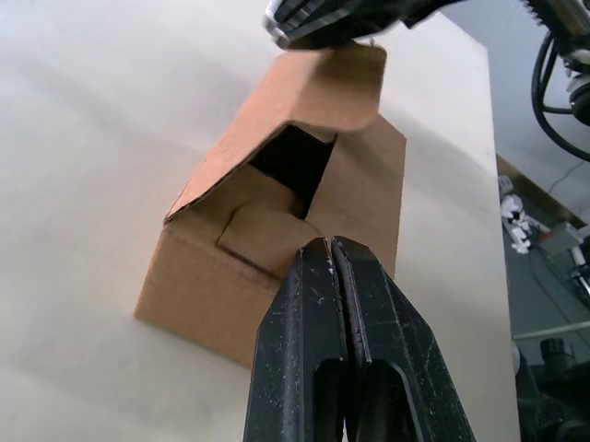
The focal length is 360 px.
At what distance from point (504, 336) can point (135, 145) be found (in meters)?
0.244

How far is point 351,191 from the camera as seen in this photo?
0.431ft

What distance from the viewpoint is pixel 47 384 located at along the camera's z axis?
0.110 m

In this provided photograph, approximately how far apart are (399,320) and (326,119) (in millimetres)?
53

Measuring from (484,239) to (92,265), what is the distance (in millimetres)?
262

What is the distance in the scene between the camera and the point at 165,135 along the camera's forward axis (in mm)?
186

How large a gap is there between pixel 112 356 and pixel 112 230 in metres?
0.050

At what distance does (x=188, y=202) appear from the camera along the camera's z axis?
9.3cm

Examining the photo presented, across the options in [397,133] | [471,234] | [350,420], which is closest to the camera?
[350,420]

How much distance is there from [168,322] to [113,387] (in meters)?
0.025

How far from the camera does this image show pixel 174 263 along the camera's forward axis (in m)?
0.101

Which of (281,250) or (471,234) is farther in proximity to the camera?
(471,234)

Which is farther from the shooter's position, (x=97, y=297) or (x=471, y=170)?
(x=471, y=170)

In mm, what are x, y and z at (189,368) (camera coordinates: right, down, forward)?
(-37, 53, 127)

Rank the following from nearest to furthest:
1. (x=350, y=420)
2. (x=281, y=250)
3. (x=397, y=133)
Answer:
(x=350, y=420)
(x=281, y=250)
(x=397, y=133)

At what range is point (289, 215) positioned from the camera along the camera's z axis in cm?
10.7

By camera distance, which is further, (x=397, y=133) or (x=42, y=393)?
(x=397, y=133)

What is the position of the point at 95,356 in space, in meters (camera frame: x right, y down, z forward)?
(-0.065, 0.045, 0.118)

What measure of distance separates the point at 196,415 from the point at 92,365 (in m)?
0.038

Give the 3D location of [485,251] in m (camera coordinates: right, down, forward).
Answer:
(0.141, 0.025, 0.269)

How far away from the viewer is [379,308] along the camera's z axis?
6.4cm

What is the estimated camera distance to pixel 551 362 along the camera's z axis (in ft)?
1.771

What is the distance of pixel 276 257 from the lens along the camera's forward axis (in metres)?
0.099
